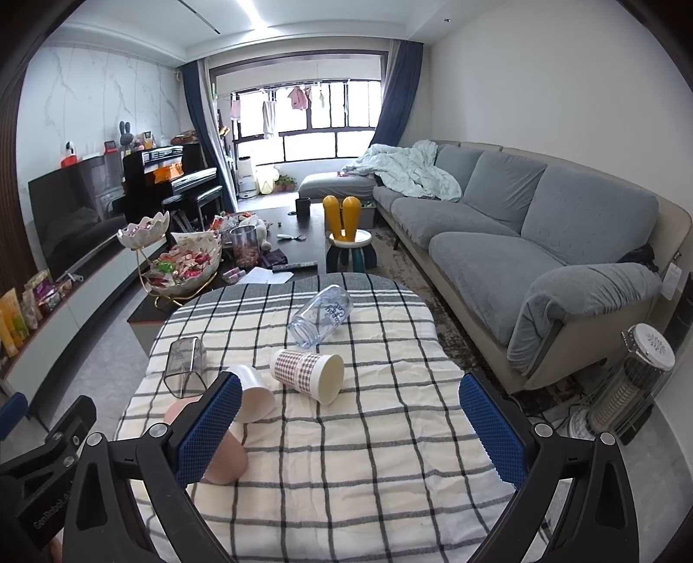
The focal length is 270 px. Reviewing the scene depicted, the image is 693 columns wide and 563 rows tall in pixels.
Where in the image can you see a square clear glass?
[184,366]

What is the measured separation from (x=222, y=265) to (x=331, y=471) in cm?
86.2

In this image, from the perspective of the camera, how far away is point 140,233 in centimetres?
56.2

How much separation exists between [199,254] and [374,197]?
6.049ft

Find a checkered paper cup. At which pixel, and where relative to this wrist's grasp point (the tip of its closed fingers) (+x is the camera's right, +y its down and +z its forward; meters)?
[309,375], offset (-0.054, 0.063, 0.203)

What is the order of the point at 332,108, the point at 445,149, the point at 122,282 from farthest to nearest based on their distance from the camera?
the point at 332,108 → the point at 445,149 → the point at 122,282

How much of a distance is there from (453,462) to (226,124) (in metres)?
4.761

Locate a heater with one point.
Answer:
(628, 381)

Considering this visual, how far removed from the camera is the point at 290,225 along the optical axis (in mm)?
1327

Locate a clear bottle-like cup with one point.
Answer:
[322,316]

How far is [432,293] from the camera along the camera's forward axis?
1.478 m

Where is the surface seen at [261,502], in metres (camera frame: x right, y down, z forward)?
(-0.102, 0.236, 0.228)

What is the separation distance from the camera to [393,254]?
1.918 m

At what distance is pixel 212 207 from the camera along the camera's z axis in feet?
9.192

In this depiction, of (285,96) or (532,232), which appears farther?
(285,96)

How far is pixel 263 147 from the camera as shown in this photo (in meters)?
3.973

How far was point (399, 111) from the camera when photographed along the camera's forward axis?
2.702 m

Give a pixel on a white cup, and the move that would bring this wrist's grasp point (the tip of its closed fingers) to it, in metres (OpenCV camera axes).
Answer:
(254,392), offset (-0.123, 0.083, 0.179)

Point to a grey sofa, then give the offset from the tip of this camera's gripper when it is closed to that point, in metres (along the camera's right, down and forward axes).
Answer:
(542, 234), offset (0.971, -0.359, 0.941)

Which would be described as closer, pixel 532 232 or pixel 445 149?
pixel 532 232

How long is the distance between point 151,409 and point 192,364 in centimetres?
12.2

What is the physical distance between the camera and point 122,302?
57.49 inches

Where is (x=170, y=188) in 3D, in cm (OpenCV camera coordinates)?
(-159.3, -97.2, 181.6)
